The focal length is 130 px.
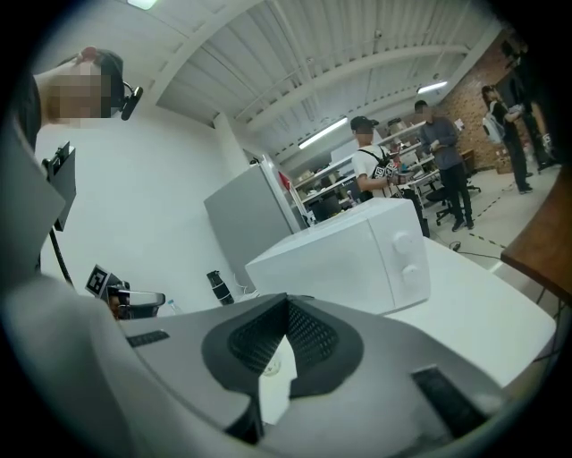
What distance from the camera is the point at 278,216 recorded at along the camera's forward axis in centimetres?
75.0

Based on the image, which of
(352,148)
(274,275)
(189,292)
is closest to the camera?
(274,275)

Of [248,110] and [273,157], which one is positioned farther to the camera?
[273,157]

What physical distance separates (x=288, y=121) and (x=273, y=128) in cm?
30.4

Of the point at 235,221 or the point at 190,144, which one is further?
the point at 190,144

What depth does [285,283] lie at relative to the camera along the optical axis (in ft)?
1.107

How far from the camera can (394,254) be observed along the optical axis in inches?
8.67

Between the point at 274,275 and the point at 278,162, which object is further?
the point at 278,162

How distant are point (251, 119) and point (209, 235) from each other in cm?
196.7

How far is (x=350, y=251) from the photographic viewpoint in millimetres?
255

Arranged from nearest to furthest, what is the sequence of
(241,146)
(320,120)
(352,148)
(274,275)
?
(274,275), (241,146), (320,120), (352,148)

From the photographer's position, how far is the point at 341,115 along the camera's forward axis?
88.90 inches

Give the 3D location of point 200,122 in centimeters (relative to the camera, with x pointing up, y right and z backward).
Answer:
(129.5, -105.8, -122.7)

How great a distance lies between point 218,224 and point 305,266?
731 millimetres

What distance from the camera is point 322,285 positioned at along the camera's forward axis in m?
0.297

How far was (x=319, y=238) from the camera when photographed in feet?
0.914

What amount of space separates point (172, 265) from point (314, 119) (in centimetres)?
305.0

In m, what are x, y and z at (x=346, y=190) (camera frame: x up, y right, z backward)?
(0.738, 1.141, -2.445)

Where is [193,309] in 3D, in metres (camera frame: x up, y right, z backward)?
(-0.467, -0.535, -0.610)

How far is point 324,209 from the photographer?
8.895 ft

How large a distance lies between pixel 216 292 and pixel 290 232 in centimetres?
59.5

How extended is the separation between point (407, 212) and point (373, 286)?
16.6cm

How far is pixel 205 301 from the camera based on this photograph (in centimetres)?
69.0
